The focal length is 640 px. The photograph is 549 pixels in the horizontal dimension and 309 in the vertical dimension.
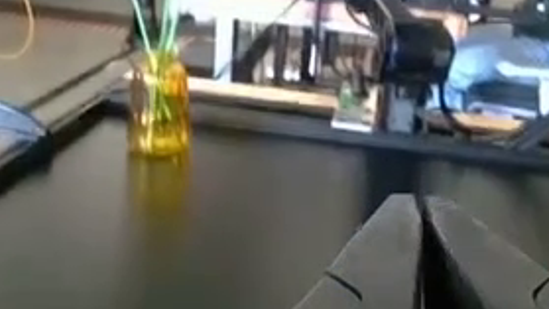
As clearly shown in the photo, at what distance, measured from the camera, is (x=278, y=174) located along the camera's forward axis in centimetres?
67.7

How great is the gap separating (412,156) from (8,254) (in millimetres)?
429

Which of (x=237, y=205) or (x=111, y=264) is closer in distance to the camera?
(x=111, y=264)

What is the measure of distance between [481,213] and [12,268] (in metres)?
0.411

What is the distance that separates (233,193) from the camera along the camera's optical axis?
62.9cm

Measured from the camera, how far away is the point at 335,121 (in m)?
0.783

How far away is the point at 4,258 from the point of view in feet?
1.693

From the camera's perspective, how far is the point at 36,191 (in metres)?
0.616

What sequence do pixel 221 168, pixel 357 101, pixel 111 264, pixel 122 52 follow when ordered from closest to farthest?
pixel 111 264
pixel 221 168
pixel 357 101
pixel 122 52

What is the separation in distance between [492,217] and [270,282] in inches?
9.65

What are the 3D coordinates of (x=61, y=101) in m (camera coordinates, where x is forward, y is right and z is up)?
(3.426, -1.067, 0.277)

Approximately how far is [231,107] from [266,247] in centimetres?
32.5

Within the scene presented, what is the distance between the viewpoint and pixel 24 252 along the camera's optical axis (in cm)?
52.3

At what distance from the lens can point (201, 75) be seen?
7.676 ft

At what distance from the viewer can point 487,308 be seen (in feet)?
0.221

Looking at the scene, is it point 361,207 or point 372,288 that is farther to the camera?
point 361,207

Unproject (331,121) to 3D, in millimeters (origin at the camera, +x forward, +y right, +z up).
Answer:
(790, 73, 42)

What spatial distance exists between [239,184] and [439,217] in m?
0.564

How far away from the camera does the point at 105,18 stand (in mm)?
5166

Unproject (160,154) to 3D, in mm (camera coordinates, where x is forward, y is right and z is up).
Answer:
(703, -118, 1)

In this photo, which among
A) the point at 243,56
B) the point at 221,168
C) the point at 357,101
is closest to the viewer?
the point at 221,168

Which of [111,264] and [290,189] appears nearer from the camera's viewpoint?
[111,264]

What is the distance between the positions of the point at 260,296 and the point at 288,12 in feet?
4.708
